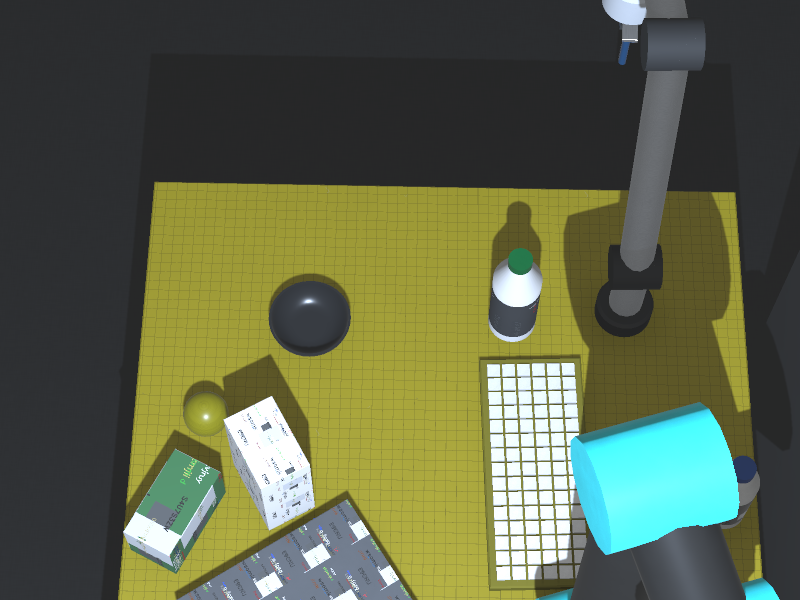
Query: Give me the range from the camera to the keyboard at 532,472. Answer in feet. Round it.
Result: 7
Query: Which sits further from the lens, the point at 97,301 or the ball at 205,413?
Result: point at 97,301
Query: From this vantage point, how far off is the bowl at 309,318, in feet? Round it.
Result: 8
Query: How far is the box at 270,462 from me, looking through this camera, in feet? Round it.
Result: 7
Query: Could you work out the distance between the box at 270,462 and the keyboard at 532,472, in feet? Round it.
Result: 1
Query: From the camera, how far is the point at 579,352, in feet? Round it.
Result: 8
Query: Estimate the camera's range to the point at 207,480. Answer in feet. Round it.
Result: 7
